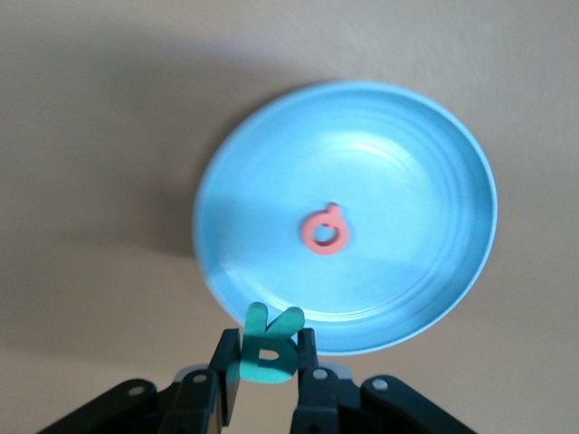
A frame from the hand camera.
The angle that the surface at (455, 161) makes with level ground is 32 deg.
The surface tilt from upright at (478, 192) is 37 deg.
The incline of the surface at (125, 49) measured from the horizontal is 0 deg.
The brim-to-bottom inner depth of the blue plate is 2 cm.
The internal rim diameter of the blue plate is 19 cm.
